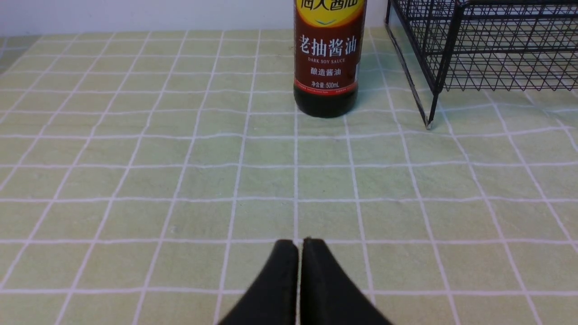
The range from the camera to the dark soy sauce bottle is 13.5 inches.
